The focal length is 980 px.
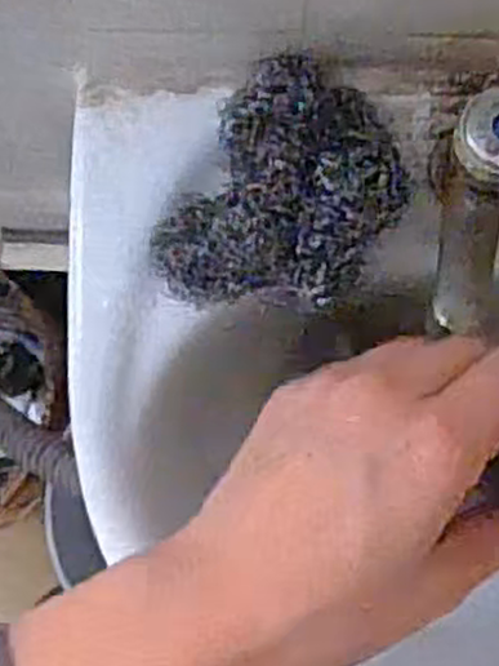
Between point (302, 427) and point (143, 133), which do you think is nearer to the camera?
point (302, 427)

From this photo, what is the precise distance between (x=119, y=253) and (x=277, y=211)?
0.10 m

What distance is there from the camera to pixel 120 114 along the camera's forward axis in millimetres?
486

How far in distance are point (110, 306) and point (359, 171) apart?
0.465 feet

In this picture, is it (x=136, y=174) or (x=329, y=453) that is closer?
(x=329, y=453)

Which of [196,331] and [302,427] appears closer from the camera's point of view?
[302,427]

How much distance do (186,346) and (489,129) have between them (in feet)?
0.59

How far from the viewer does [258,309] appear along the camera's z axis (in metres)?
0.48

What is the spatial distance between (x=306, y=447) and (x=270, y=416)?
28 millimetres

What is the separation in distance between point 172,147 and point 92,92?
0.05 m

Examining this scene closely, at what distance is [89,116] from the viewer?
486 millimetres

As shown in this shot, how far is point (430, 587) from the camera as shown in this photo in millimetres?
285

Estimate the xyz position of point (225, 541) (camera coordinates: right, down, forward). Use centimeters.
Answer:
(-0.7, 5.7, 27.7)

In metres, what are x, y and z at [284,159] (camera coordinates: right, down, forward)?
(0.015, -0.076, 0.425)

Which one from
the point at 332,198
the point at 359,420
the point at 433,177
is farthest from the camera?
the point at 433,177

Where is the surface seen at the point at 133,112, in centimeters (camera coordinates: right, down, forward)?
(-5.8, -11.0, 48.7)

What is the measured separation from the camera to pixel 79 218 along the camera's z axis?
48.6 centimetres

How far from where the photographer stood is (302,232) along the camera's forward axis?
1.408 feet

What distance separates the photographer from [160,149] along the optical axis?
48.7 centimetres

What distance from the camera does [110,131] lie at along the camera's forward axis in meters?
0.49

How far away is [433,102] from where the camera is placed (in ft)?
1.58

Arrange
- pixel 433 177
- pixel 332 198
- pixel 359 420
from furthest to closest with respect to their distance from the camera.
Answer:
pixel 433 177 > pixel 332 198 > pixel 359 420

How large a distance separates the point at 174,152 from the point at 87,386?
0.12 meters
